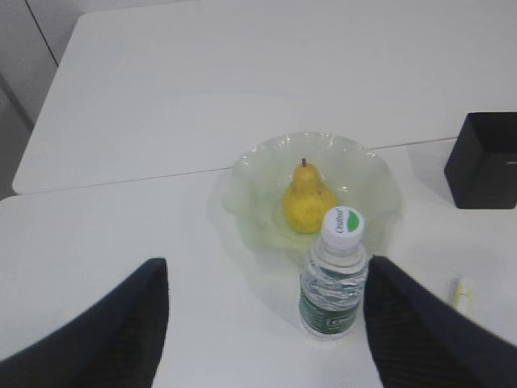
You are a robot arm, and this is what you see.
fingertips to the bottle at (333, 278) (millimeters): 226
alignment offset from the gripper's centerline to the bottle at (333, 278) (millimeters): right 58 / down 120
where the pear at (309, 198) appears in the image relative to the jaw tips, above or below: above
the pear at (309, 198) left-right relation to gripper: right
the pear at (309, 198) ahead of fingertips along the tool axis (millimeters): 336
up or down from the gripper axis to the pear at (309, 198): down
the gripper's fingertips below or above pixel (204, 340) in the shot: above
